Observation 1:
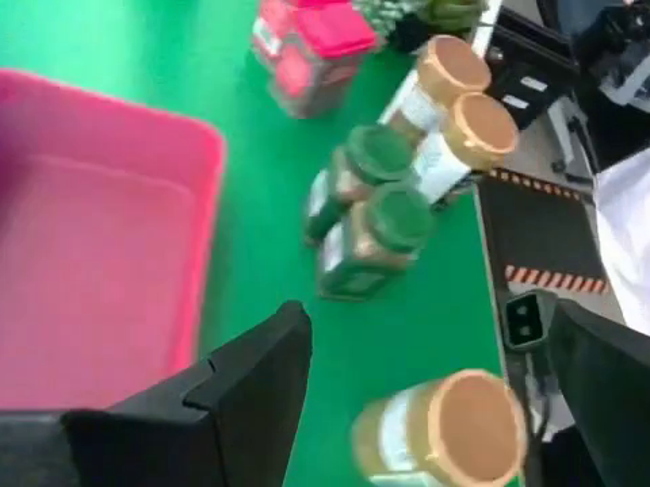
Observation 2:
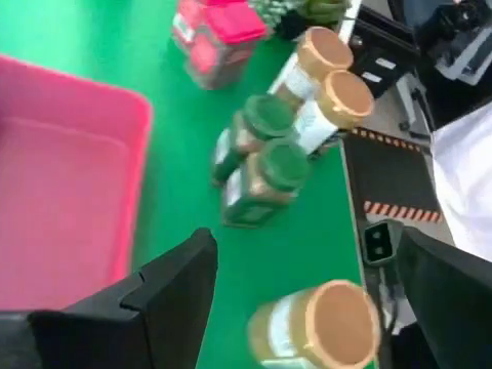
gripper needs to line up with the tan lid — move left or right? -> right
